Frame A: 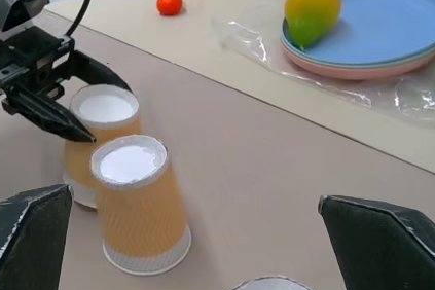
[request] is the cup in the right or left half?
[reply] left
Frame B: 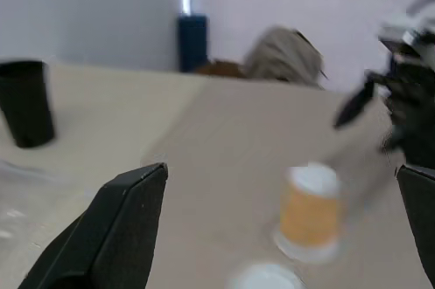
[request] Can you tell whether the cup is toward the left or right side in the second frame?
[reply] right
